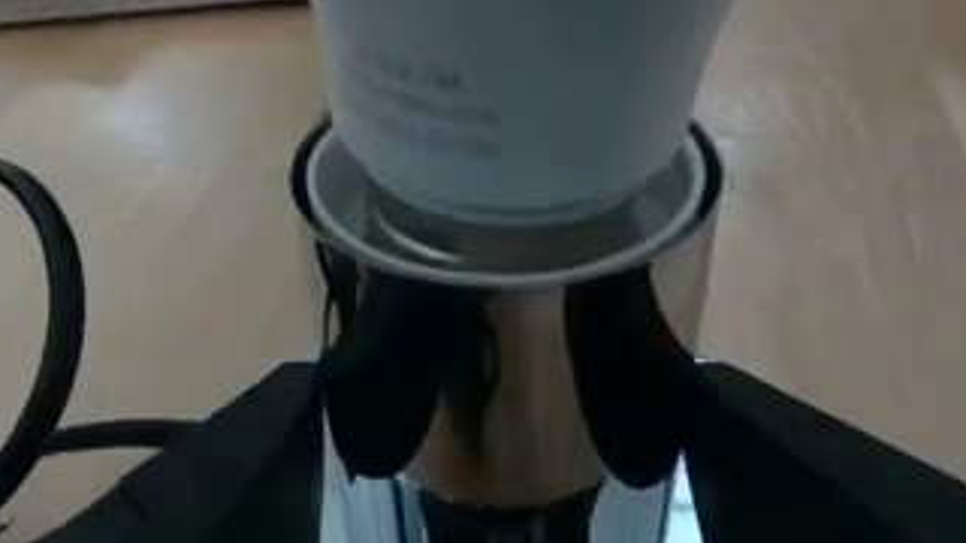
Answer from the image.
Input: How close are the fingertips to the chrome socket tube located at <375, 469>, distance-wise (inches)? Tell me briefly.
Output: Measured from the fingertips, the chrome socket tube located at <375, 469> is 0.7 inches away.
